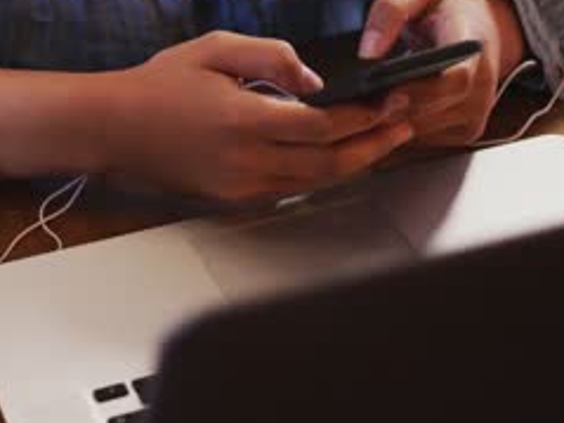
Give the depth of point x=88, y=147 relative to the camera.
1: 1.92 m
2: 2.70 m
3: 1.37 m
3

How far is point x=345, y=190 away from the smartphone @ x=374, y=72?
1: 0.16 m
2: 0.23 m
1

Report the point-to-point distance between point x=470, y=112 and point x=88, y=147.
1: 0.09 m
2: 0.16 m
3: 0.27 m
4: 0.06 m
3

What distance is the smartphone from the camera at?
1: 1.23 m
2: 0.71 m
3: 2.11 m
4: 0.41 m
1

